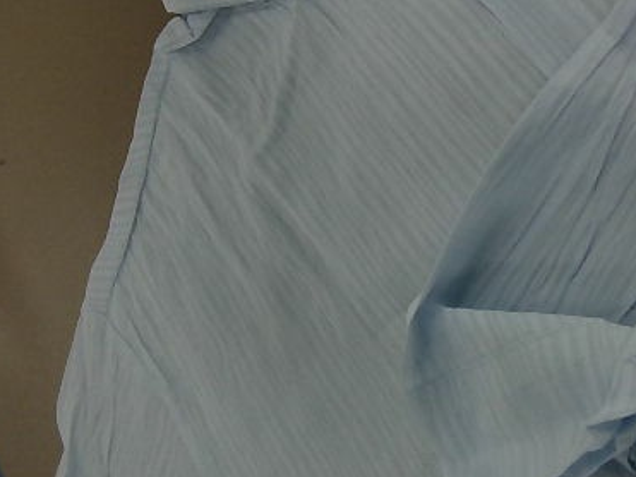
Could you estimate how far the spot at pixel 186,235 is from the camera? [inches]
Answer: Approx. 15.1 in.
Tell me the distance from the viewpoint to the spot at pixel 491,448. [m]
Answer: Approx. 0.287 m.
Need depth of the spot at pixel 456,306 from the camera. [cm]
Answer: Approx. 30.0 cm.
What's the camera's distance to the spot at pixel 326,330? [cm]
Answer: Approx. 33.7 cm.
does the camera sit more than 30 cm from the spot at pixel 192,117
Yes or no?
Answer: Yes.
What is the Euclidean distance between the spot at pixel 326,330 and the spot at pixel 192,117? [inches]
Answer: Approx. 4.8 in.
